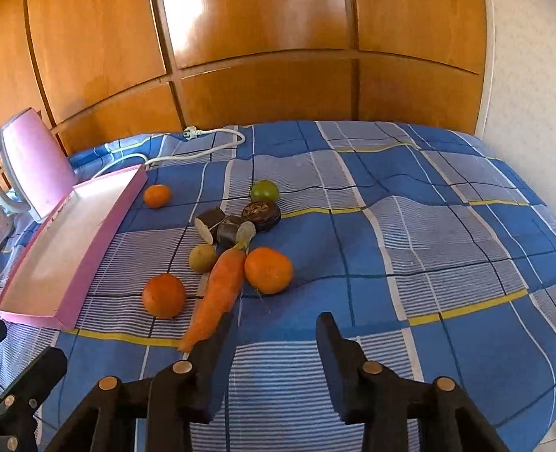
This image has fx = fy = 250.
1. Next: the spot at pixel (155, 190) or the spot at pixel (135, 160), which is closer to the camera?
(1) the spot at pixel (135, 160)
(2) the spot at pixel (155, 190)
2
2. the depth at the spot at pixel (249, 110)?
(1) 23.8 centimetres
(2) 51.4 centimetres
2
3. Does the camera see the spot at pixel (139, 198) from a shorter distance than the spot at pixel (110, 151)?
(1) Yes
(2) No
1
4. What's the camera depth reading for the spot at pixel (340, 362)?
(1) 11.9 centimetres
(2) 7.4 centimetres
2
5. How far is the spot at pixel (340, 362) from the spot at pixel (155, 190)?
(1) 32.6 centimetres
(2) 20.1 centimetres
1
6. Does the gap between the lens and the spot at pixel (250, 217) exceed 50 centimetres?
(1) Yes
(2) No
2
